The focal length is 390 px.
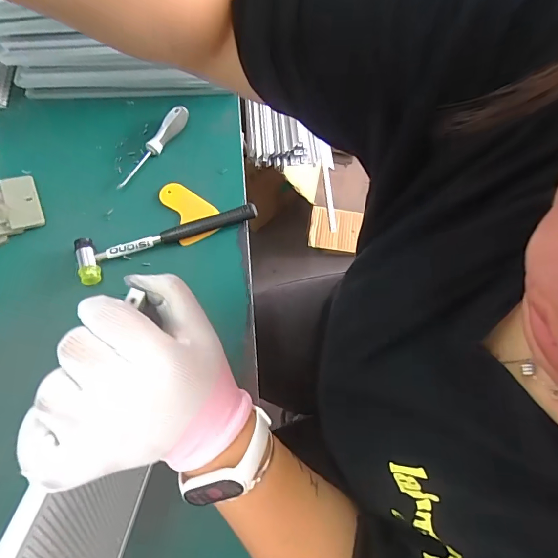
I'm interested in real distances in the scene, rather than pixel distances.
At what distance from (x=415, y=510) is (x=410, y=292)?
14.3 centimetres

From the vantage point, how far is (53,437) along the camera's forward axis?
197 mm

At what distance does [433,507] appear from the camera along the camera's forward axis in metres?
0.242

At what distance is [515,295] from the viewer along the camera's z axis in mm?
217

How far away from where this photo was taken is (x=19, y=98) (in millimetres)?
605

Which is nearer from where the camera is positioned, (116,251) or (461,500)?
(461,500)

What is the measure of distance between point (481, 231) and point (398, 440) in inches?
5.83

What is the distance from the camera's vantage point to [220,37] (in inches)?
9.28

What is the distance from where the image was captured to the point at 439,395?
0.810 feet

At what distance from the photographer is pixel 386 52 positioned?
0.707ft

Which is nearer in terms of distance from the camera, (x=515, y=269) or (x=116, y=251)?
(x=515, y=269)

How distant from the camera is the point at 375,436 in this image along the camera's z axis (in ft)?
0.922

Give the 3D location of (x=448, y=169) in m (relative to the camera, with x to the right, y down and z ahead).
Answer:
(0.106, -0.068, 0.241)

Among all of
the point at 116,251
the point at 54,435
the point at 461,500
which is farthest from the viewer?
the point at 116,251

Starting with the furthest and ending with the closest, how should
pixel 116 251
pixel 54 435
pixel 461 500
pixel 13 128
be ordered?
1. pixel 13 128
2. pixel 116 251
3. pixel 461 500
4. pixel 54 435

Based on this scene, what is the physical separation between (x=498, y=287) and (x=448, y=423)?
89mm

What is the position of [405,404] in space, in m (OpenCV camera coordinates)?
(0.087, 0.086, 0.264)

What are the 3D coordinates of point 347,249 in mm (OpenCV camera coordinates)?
(165, -71, 927)

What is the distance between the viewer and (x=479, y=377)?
228mm

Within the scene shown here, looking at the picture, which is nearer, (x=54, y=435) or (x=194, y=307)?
(x=54, y=435)

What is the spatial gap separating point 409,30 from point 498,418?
21.8cm

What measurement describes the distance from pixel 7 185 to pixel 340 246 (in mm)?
657

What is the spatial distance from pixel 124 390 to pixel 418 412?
0.185 meters
